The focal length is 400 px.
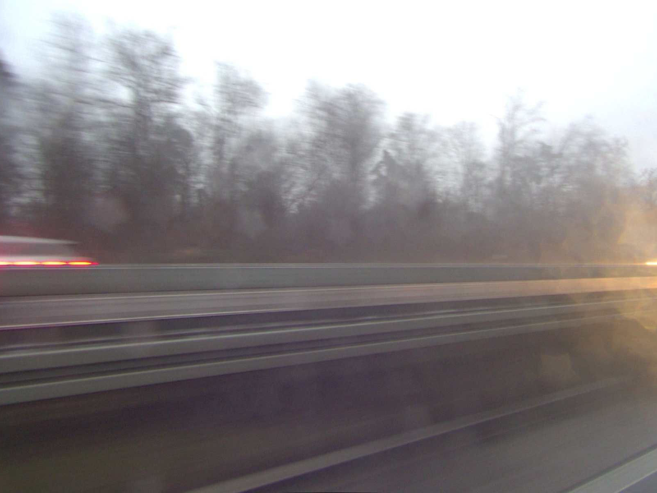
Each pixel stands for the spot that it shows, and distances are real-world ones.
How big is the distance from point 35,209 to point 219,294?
291 inches

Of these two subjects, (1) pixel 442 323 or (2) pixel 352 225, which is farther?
(2) pixel 352 225

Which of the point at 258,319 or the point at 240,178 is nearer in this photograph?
the point at 258,319

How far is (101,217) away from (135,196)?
0.83 metres

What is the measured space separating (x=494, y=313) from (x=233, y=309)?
301cm

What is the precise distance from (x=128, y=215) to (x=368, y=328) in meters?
7.47

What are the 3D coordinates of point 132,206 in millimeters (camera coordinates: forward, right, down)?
(9235, -4451, -880)

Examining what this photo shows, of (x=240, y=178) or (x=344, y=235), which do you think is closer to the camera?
(x=344, y=235)

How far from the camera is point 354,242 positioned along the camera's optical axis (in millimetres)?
34195

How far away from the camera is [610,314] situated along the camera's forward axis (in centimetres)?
601

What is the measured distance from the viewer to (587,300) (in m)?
5.94

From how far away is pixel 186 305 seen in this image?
3340 mm

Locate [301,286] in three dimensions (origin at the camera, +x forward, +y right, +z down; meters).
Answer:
(3.85, -0.26, 0.37)

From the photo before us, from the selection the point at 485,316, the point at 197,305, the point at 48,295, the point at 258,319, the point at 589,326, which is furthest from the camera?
the point at 589,326

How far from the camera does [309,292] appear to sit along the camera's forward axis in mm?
4023

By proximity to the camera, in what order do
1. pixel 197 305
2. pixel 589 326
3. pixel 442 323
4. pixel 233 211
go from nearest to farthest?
pixel 197 305, pixel 442 323, pixel 589 326, pixel 233 211

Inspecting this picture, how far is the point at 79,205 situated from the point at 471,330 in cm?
848

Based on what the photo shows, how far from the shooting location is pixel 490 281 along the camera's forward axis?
17.5 feet

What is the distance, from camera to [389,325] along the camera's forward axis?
3993 millimetres

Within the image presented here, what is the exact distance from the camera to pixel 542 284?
19.9 feet

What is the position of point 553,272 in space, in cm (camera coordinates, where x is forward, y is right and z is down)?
(573, 321, 36)

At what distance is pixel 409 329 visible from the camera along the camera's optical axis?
13.9 ft

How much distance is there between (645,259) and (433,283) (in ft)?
18.5
